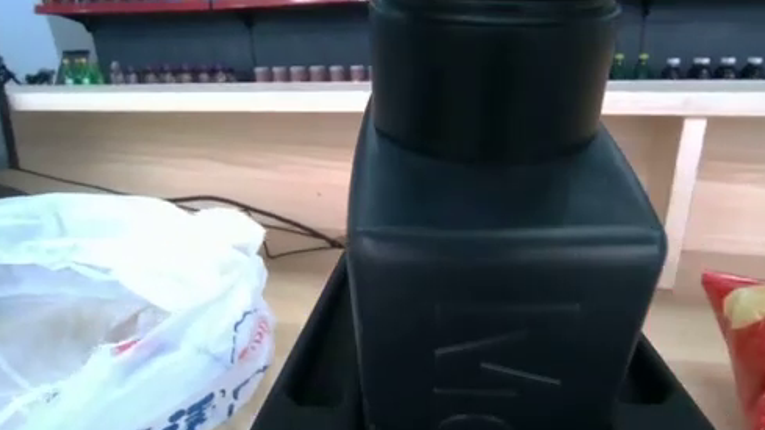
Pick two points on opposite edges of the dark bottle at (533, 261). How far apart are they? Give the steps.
Actual size ≈ 3.5 cm
Opposite edges: (348, 261), (662, 261)
Size in pixels = 662 - 348 = 314 px
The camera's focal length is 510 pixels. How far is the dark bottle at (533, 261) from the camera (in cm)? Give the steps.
Distance from the camera = focal length × actual size / size in pixels = 510 × 3.5 / 314 = 5.7 cm
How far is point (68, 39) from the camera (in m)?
2.20
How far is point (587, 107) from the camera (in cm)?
6.2
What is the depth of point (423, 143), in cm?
6.4
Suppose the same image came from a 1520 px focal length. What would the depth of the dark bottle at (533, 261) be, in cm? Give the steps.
Distance from the camera = focal length × actual size / size in pixels = 1520 × 3.5 / 314 = 16.9 cm
